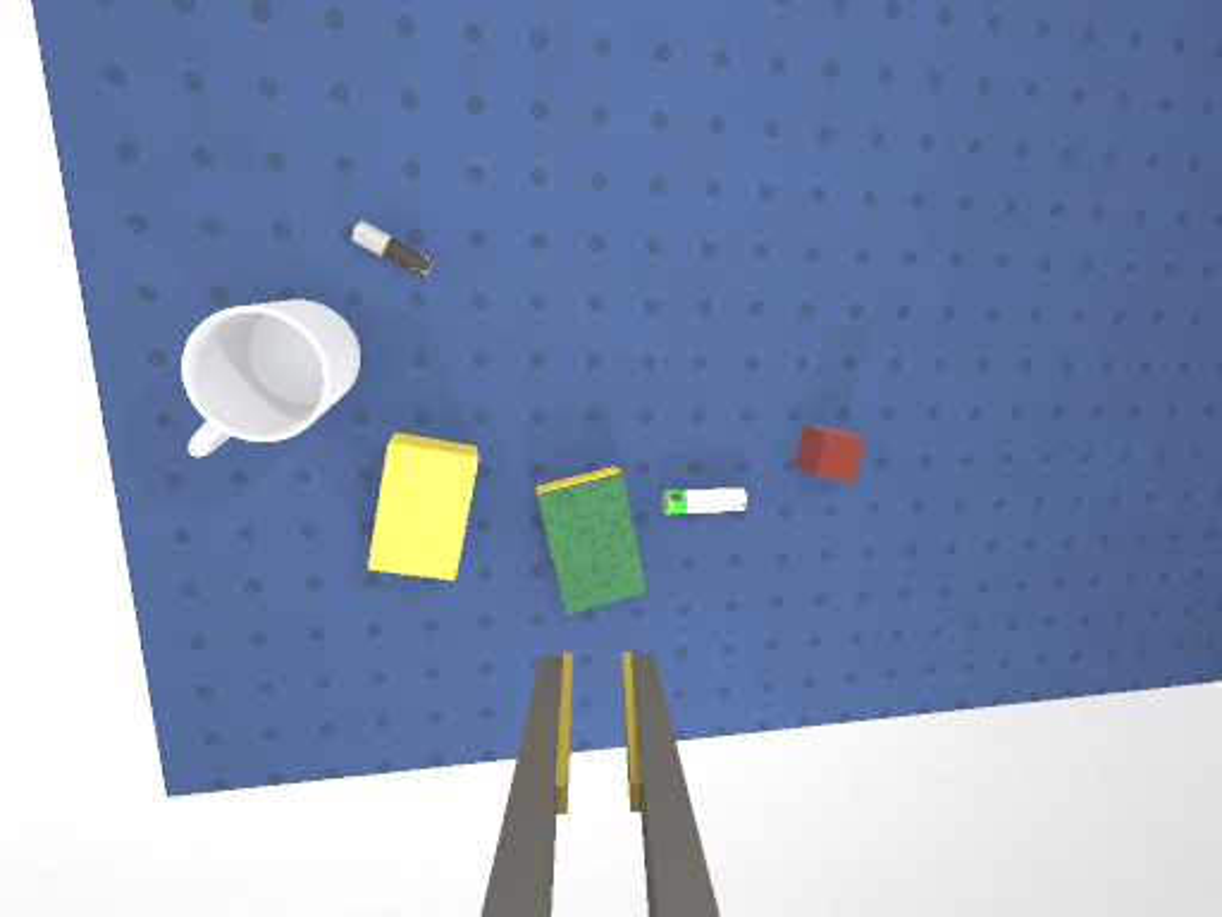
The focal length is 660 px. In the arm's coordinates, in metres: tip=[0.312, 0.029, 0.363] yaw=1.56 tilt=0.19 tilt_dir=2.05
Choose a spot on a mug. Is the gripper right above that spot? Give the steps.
Mug: at (266, 371)
Going straight down, the gripper lands at: (517, 415)
Error right in the image ≈ -0.165 m
Error up in the image ≈ 0.038 m
Image right, in the arm's axes = (cos(yaw), sin(yaw)) = (cos(1.56), sin(1.56)) = (0.011, 1.000)
Image up, in the arm's axes = (-sin(yaw), cos(yaw)) = (-1.000, 0.011)
Move = error right * image right + error up * image up = -0.165 * (0.011, 1.000) + 0.038 * (-1.000, 0.011) = (-0.040, -0.165) m
Goal = tip + move = (0.312, 0.029) + (-0.040, -0.165) = (0.272, -0.136) m
Length of the move = sqrt((-0.040)^2 + (-0.165)^2) = 0.170 m
Lined up (within 0.02 m)? 0.170 >= 0.02, so no
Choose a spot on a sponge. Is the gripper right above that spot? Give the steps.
Sponge: at (423, 505)
Going straight down, the gripper lands at: (517, 415)
Error right in the image ≈ -0.067 m
Error up in the image ≈ -0.051 m
Image right, in the arm's axes = (cos(yaw), sin(yaw)) = (cos(1.56), sin(1.56)) = (0.011, 1.000)
Image up, in the arm's axes = (-sin(yaw), cos(yaw)) = (-1.000, 0.011)
Move = error right * image right + error up * image up = -0.067 * (0.011, 1.000) + (-0.051) * (-1.000, 0.011) = (0.050, -0.068) m
Goal = tip + move = (0.312, 0.029) + (0.050, -0.068) = (0.362, -0.039) m
Length of the move = sqrt(0.050^2 + (-0.068)^2) = 0.084 m
Lined up (within 0.02 m)? 0.084 >= 0.02, so no
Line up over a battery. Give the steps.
Battery: at (392, 249)
Going straight down, the gripper lands at: (517, 415)
Error right in the image ≈ -0.076 m
Error up in the image ≈ 0.115 m
Image right, in the arm's axes = (cos(yaw), sin(yaw)) = (cos(1.56), sin(1.56)) = (0.011, 1.000)
Image up, in the arm's axes = (-sin(yaw), cos(yaw)) = (-1.000, 0.011)
Move = error right * image right + error up * image up = -0.076 * (0.011, 1.000) + 0.115 * (-1.000, 0.011) = (-0.116, -0.075) m
Goal = tip + move = (0.312, 0.029) + (-0.116, -0.075) = (0.196, -0.046) m
Length of the move = sqrt((-0.116)^2 + (-0.075)^2) = 0.138 m
Lined up before moving (within 0.02 m)? 0.138 >= 0.02, so no
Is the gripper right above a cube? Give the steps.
Cube: at (829, 452)
Going straight down, the gripper lands at: (517, 415)
Error right in the image ≈ 0.234 m
Error up in the image ≈ -0.032 m
Image right, in the arm's axes = (cos(yaw), sin(yaw)) = (cos(1.56), sin(1.56)) = (0.011, 1.000)
Image up, in the arm's axes = (-sin(yaw), cos(yaw)) = (-1.000, 0.011)
Move = error right * image right + error up * image up = 0.234 * (0.011, 1.000) + (-0.032) * (-1.000, 0.011) = (0.035, 0.234) m
Goal = tip + move = (0.312, 0.029) + (0.035, 0.234) = (0.347, 0.263) m
Length of the move = sqrt(0.035^2 + 0.234^2) = 0.237 m
Lined up (within 0.02 m)? 0.237 >= 0.02, so no
